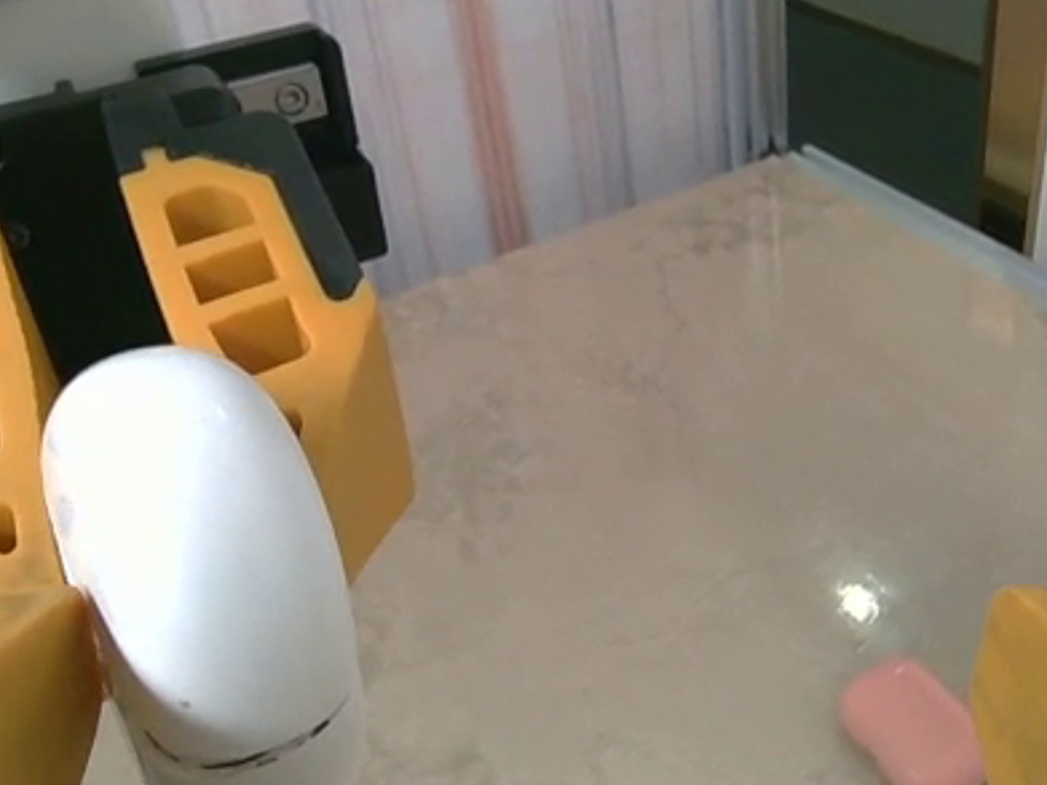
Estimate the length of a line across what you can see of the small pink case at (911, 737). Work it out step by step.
Real span ≈ 4.2 cm
Edge pixels: (880, 763), (956, 700)
Span in pixels = √((956 - 880)² + (763 - 700)²) = 99 px
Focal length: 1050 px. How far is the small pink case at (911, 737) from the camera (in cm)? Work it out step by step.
Distance = focal length × real span / span in pixels = 1050 × 4.2 / 99 = 44.5 cm
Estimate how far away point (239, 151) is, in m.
0.149
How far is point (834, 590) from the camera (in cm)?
51.4
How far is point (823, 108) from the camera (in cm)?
281.3
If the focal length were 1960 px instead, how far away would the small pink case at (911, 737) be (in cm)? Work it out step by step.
Distance = focal length × real span / span in pixels = 1960 × 4.2 / 99 = 83.2 cm
